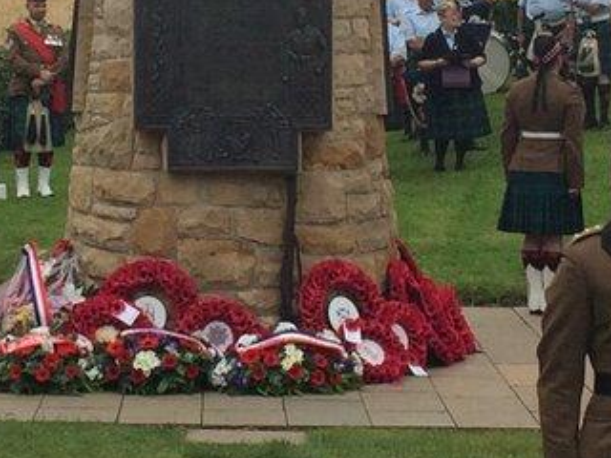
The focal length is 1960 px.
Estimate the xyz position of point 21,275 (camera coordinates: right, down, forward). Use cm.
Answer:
(-189, 31, 1301)

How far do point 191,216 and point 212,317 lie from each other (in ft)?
2.29

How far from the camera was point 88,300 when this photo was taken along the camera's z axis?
12.4 metres

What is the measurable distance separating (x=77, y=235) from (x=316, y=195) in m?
1.65

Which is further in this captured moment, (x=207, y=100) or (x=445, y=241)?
(x=445, y=241)

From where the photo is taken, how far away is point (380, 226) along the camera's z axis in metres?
13.0

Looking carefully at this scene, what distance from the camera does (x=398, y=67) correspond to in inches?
875

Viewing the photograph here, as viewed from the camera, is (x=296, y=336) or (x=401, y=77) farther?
(x=401, y=77)

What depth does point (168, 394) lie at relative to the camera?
475 inches

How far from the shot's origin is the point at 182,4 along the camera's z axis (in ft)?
40.1

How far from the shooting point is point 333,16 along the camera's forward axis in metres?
12.5

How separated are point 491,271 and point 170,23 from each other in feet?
16.9

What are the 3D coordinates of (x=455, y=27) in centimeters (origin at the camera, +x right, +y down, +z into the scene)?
(165, -222, 2167)

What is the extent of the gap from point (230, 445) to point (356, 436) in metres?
0.77

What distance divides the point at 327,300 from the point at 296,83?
4.59 ft

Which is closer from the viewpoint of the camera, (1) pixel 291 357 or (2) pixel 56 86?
(1) pixel 291 357

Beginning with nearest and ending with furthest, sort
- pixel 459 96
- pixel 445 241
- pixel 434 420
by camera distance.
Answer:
pixel 434 420
pixel 445 241
pixel 459 96

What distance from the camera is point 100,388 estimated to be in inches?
476

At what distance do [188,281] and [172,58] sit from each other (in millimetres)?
1413

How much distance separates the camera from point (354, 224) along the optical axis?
41.8ft

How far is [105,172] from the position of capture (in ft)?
41.5

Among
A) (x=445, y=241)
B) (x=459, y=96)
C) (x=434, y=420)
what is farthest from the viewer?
(x=459, y=96)

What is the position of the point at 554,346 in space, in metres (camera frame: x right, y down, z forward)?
(0.73, 0.34, 5.84)
